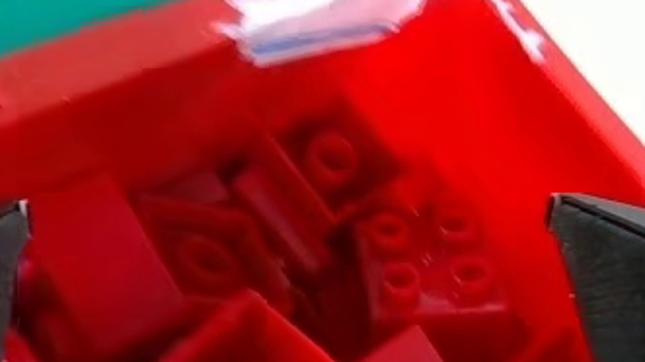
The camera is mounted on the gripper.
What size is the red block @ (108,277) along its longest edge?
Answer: My estimate is 3.2 cm.
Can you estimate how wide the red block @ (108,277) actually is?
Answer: About 1.9 cm, judging by the image.
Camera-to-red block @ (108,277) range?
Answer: The red block @ (108,277) sits about 13.7 cm away.
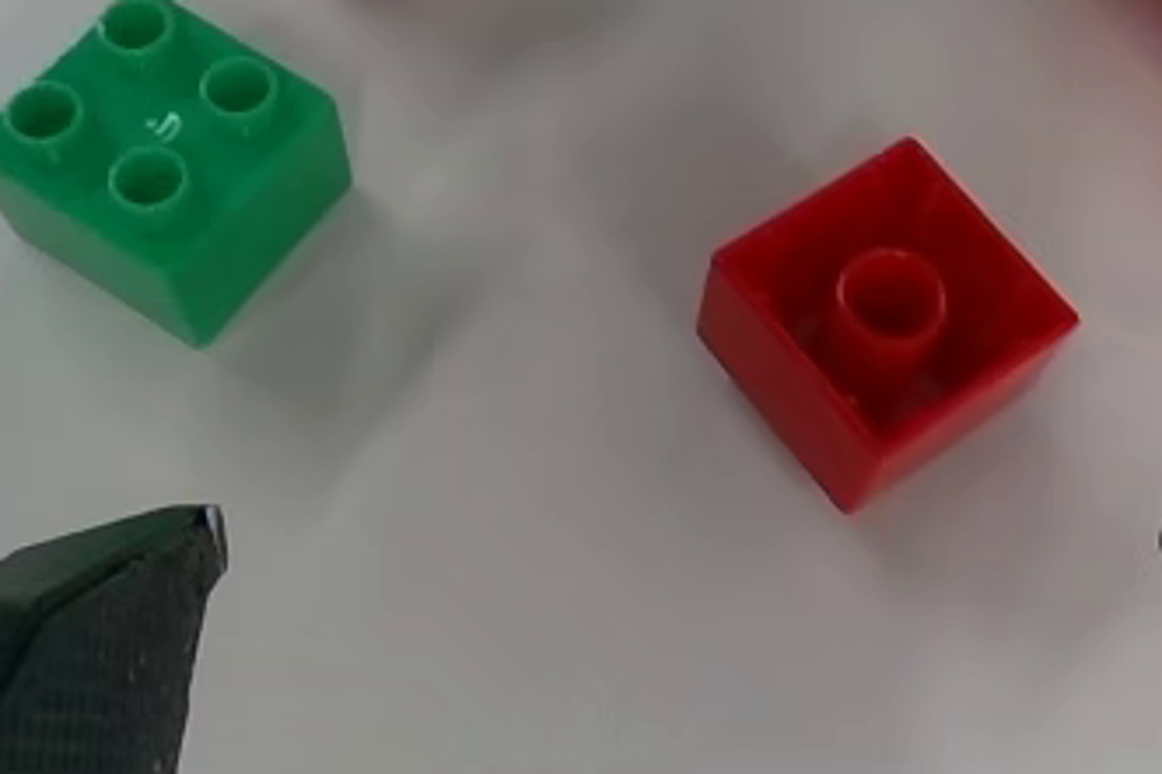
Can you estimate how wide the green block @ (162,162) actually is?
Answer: About 3.5 cm, judging by the image.
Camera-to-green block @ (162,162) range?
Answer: The green block @ (162,162) sits about 16.2 cm away.
